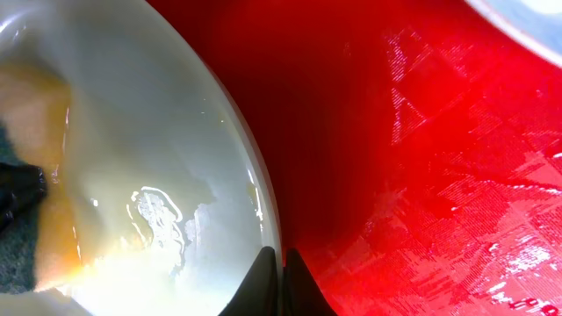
How far does the camera sit from the point at (403, 192)?
(1) 8.5 cm (2) 3.7 cm (3) 5.6 cm
1

Who's closer to the camera, the point at (48, 209) or the point at (234, 140)?
(1) the point at (234, 140) (2) the point at (48, 209)
1

What depth does the camera see the point at (364, 100) at?
(1) 4.4 cm (2) 15.2 cm (3) 2.4 cm (4) 8.2 cm
4

What's the depth of the point at (338, 79) in this frame?
(1) 8.3 cm (2) 15.9 cm
1

Compute the norm of the vector from the point at (338, 79) to the point at (48, 209).
(1) 48.9 cm (2) 31.9 cm (3) 13.5 cm (4) 20.8 cm
3

Tell me whether the point at (171, 254) is closer to the camera than the point at (307, 17).
(1) Yes (2) No
2

